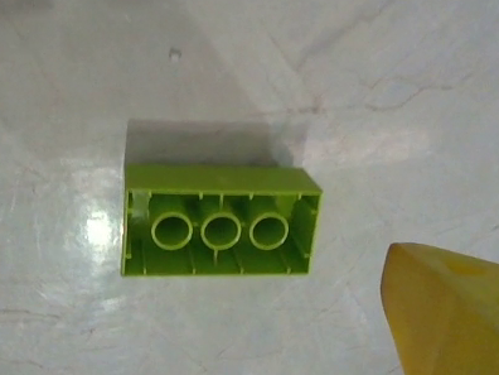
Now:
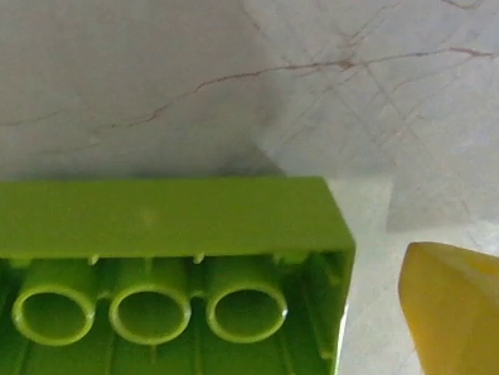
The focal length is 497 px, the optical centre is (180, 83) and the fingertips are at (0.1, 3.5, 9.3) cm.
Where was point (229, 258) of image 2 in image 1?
[260, 202]
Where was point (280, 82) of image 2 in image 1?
[283, 119]
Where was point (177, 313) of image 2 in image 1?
[234, 230]
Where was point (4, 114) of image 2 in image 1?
[140, 127]
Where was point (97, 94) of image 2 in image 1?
[191, 119]
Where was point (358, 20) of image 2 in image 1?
[321, 89]
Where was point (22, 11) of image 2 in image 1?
[161, 75]
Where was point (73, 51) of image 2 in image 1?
[183, 96]
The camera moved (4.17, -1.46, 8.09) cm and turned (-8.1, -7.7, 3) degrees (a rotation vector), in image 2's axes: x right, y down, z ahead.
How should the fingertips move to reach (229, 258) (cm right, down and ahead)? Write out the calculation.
In image 1: (260, 202)
Lens distortion: small
Without the rotation = (260, 202) rotated by (8.1, 7.7, -3) degrees = (332, 126)
Shift in y = 126 - 258 = -132 px
Pixels from centre = 126 - 83 = 43 px
Depth = (focal length * move down - pixels from centre * move ahead) / shift = (497 * (-1.46) - 43 * 8.09) / (-132) = (-725.62 - 347.87) / (-132) = -1073.49 / (-132) = 8.1 cm
Right of the camera = (x - centre x) * depth / focal length = (229 - 180) * 8.1 / 497 = 0.8 cm
Down from the camera = (y - centre y) * depth / focal length = (258 - 83) * 8.1 / 497 = 2.9 cm
From the fingertips = (right, down, depth) - fingertips = (0.8, 2.9, 8.1) - (0.1, 3.5, 9.3) = (0.7, -0.6, -1.2) cm
Would the fingertips close on that exact spot? maybe
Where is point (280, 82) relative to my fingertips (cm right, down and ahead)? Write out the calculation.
In image 1: (283, 119)
Lens distortion: small
Without the rotation = (283, 119) rotated by (8.1, 7.7, -3) degrees = (355, 41)
Shift in x = 355 - 280 = 75 px
Pixels from centre = 355 - 180 = 175 px
Depth = (focal length * move right - pixels from centre * move ahead) / shift = (497 * 4.17 - 175 * 8.09) / 75 = (2072.49 - 1415.75) / 75 = 656.74 / 75 = 8.8 cm
Right of the camera = (x - centre x) * depth / focal length = (280 - 180) * 8.8 / 497 = 1.8 cm
Down from the camera = (y - centre y) * depth / focal length = (82 - 83) * 8.8 / 497 = 0.0 cm
From the fingertips = (right, down, depth) - fingertips = (1.8, 0.0, 8.8) - (0.1, 3.5, 9.3) = (1.7, -3.5, -0.5) cm
Would the fingertips close on that exact spot? no
